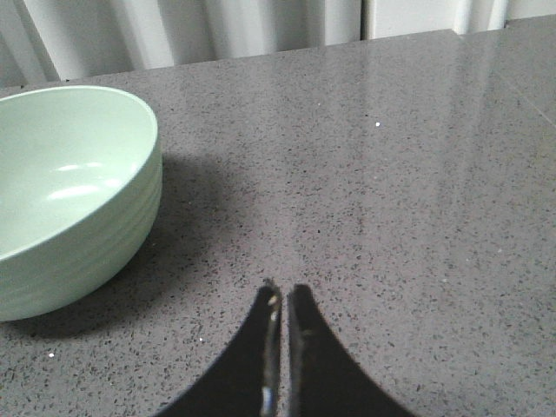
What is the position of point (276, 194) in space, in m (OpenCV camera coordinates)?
(-0.004, -0.005, 0.369)

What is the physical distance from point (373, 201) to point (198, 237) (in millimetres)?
144

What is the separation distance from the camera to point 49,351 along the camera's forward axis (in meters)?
0.272

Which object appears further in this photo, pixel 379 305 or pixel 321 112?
pixel 321 112

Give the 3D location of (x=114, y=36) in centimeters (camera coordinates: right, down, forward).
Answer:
(-23.2, -22.6, 59.5)

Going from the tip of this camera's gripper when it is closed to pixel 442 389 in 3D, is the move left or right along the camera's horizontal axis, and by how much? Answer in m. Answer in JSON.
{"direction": "right", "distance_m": 0.086}

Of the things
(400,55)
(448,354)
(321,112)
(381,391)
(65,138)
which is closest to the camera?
(381,391)

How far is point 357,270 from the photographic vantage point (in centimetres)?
29.7

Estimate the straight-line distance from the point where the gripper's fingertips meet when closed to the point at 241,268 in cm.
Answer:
19.5

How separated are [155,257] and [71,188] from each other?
0.111m

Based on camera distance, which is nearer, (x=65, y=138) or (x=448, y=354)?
(x=448, y=354)

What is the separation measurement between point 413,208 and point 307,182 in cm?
9.3

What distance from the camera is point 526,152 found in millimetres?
376

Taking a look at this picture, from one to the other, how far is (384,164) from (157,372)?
0.820 ft

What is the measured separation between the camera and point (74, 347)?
273 mm

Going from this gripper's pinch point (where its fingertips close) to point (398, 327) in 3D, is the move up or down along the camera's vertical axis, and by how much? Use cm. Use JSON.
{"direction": "down", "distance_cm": 4.6}

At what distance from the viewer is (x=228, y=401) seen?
0.066 metres

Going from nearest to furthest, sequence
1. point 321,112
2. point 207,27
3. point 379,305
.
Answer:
point 379,305, point 321,112, point 207,27

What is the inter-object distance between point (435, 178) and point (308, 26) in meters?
0.345

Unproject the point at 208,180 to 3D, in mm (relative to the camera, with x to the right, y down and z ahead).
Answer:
(-67, -18, 393)

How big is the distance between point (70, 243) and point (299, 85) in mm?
359

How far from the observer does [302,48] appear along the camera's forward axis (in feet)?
2.050

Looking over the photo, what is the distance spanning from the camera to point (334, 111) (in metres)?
0.463

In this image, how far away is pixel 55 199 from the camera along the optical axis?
1.204 ft

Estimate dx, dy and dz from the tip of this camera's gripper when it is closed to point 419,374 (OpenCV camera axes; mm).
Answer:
(76, 66, 121)

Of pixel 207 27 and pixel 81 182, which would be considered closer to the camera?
pixel 81 182

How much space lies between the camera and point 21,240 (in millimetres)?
340
